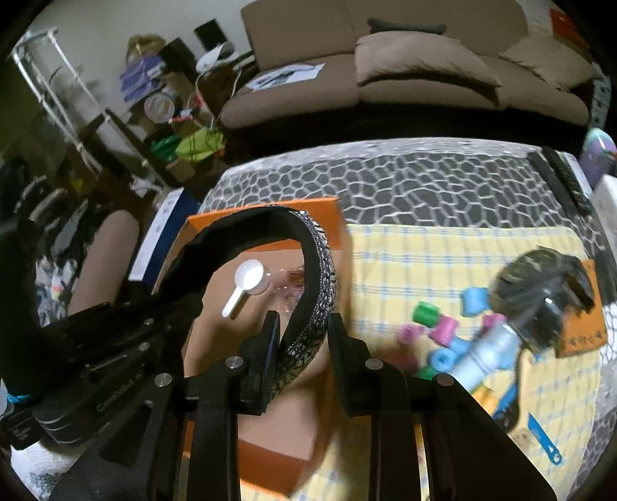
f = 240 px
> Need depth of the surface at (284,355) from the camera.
The camera is 0.101 meters from the surface at (284,355).
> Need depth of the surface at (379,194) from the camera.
The camera is 0.354 meters from the surface at (379,194).
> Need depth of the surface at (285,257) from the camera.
The camera is 0.344 meters from the surface at (285,257).
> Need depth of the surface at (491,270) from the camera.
The camera is 0.235 meters from the surface at (491,270).
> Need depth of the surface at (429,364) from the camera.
The camera is 0.200 meters from the surface at (429,364).
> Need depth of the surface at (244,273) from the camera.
The camera is 0.321 meters from the surface at (244,273).
